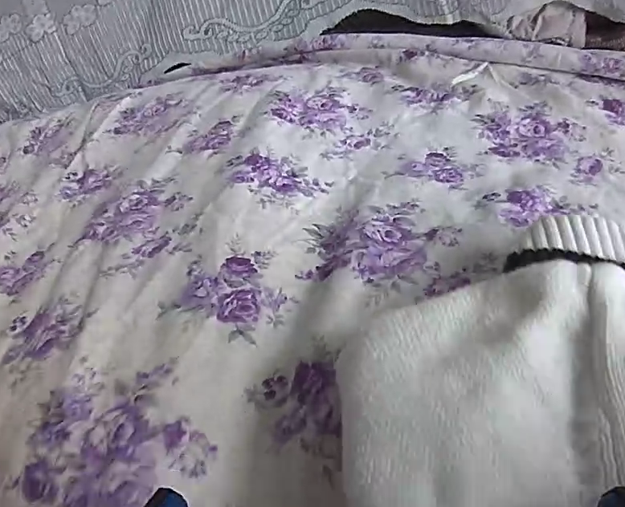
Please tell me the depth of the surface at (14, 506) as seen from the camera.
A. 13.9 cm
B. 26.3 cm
A
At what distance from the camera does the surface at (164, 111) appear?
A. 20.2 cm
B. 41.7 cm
B
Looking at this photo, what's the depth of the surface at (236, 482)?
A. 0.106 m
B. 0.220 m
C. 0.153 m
C
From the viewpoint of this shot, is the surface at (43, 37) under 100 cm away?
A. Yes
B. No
A
